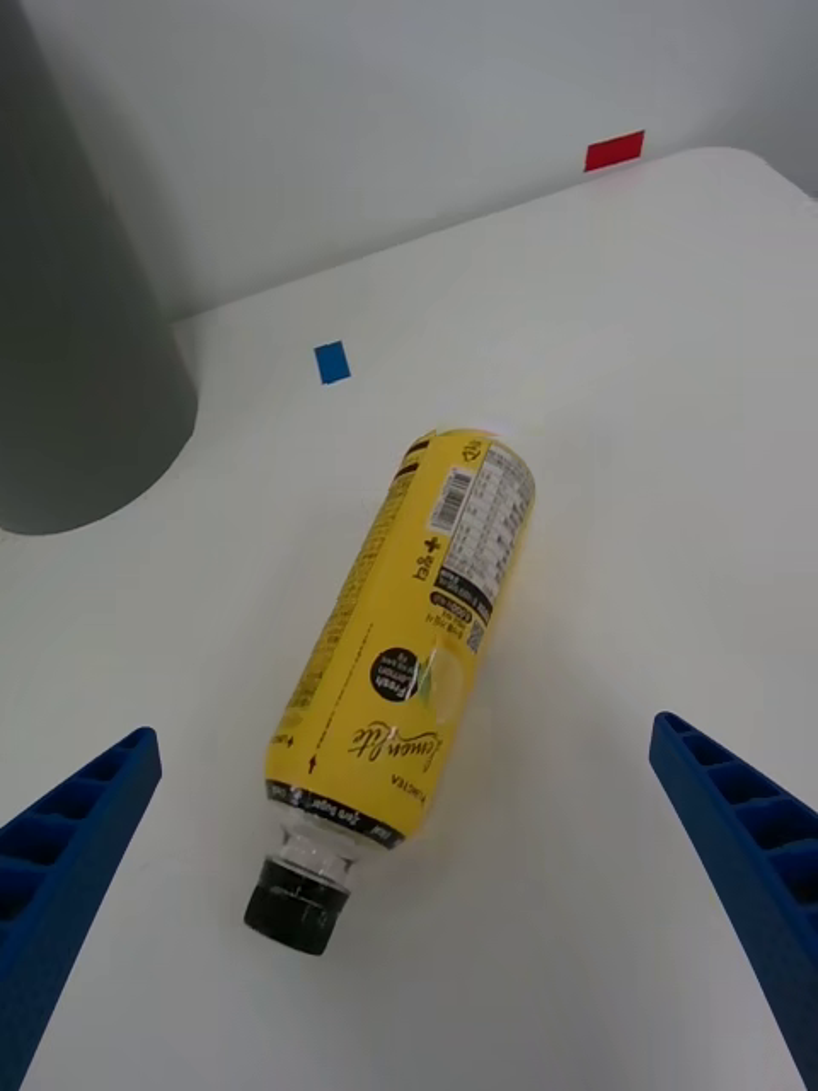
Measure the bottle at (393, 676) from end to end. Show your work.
Physical span ~ 20.4 cm
Edges: (273, 939), (501, 443)
Span in pixels = sqrt((501 - 273)**2 + (939 - 443)**2) = 546 px
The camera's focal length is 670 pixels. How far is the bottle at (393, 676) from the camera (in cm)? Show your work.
Distance = focal length * physical span / span in pixels = 670 * 20.4 / 546 = 25.0 cm
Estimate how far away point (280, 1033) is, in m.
0.236
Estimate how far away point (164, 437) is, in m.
0.394
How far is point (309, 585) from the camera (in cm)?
33.9
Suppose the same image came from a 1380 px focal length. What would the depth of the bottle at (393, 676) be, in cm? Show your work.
Distance = focal length * physical span / span in pixels = 1380 * 20.4 / 546 = 51.6 cm
